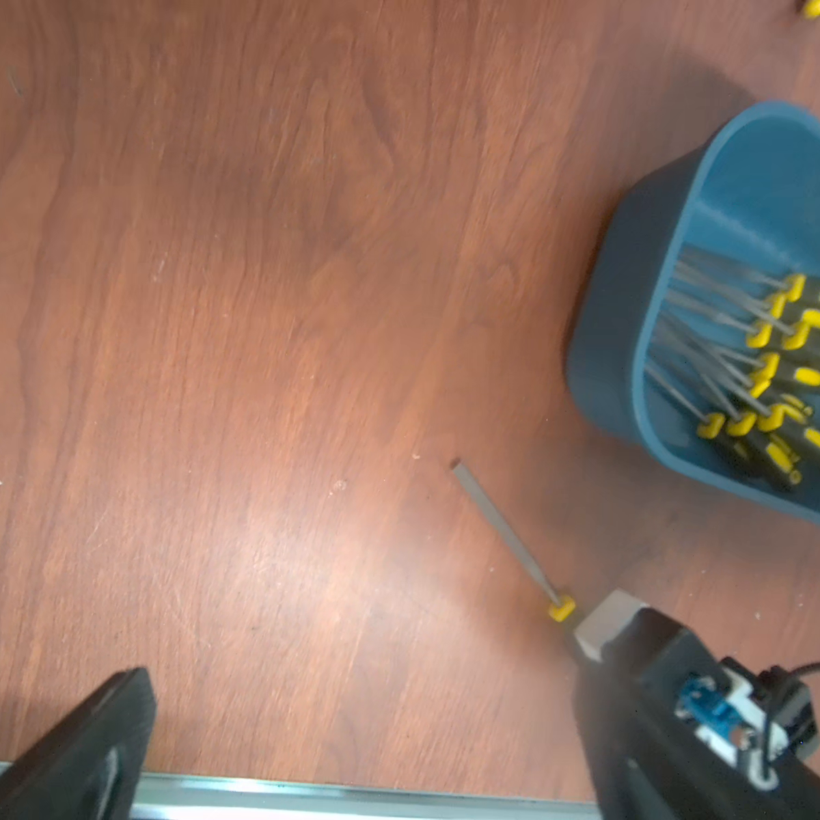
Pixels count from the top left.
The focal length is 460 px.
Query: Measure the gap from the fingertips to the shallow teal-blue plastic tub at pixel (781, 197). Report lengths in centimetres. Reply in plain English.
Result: 34.3 cm.
